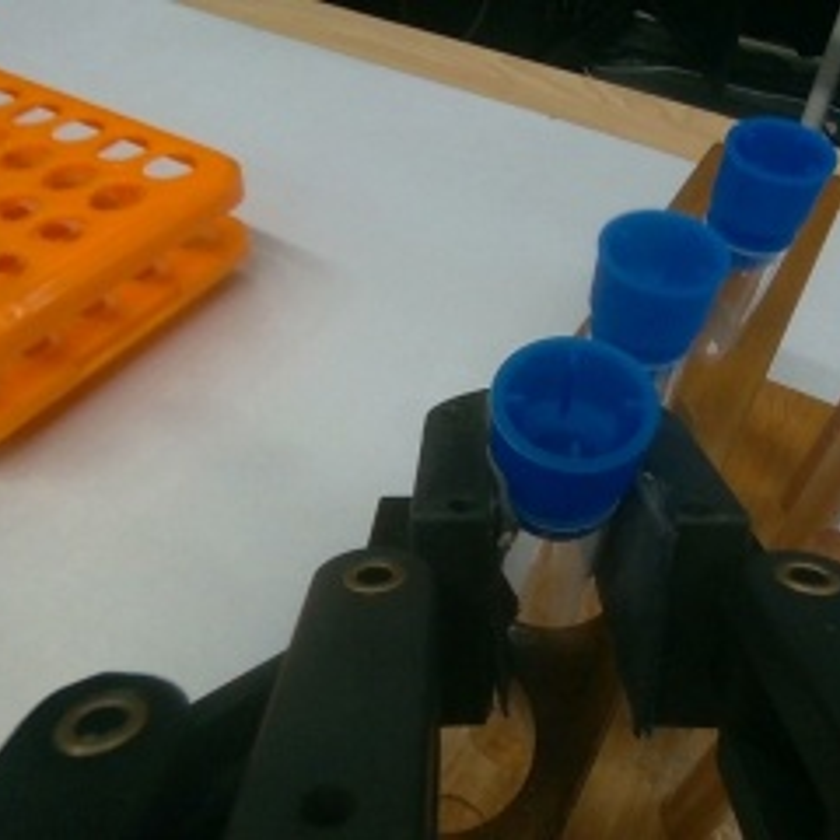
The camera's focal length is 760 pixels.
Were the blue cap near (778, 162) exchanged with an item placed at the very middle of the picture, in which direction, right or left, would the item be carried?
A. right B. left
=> A
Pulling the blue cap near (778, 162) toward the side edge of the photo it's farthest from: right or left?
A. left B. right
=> A
